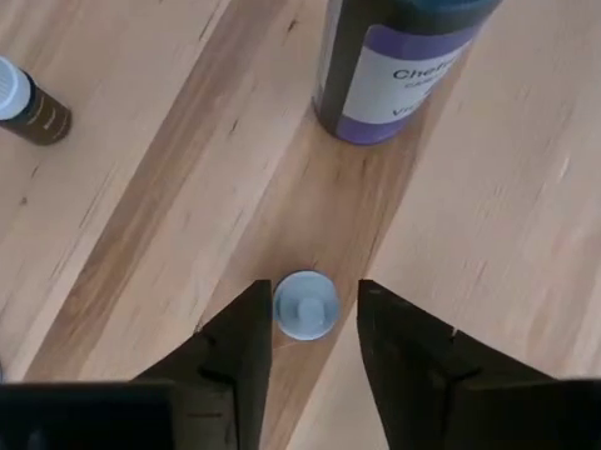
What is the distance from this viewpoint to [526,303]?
141 millimetres

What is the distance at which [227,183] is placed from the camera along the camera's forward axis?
0.462 ft

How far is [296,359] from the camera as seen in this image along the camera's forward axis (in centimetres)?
13.4

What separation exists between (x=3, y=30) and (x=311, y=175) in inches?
5.02

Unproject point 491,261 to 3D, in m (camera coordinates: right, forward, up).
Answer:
(0.065, 0.142, -0.013)

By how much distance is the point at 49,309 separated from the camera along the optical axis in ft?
0.43

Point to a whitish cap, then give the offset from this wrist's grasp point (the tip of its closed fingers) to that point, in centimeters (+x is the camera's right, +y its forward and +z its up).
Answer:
(306,306), offset (-0.3, -1.0, -0.1)

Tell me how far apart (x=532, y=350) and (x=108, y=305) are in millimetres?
143

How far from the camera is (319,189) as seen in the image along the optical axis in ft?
0.47

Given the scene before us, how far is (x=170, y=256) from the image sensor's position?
5.37 inches

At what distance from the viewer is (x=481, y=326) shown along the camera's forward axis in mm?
139

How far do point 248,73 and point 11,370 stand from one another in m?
0.13

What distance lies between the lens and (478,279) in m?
0.14

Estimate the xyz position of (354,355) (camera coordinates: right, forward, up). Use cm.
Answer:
(1.8, 13.5, -4.3)

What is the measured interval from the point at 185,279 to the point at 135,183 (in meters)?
0.04
